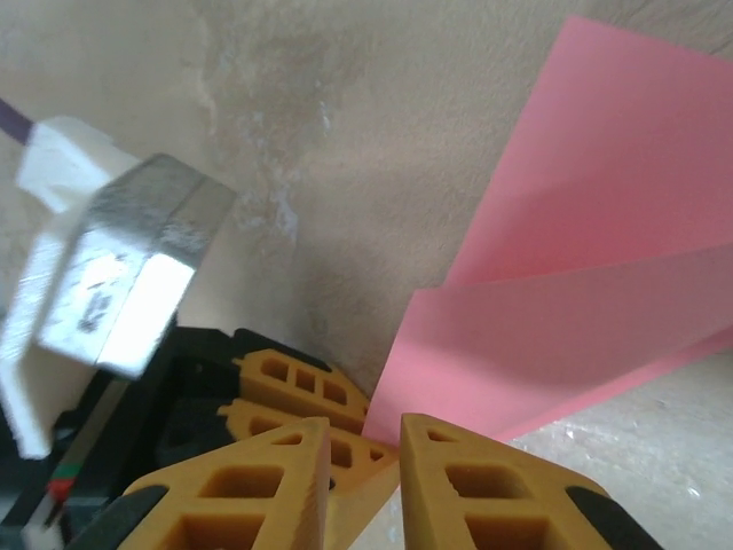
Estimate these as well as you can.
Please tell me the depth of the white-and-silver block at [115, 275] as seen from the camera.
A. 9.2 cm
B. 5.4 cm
A

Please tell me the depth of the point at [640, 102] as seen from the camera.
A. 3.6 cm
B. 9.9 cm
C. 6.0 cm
B

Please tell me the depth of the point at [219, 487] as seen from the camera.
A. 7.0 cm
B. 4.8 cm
A

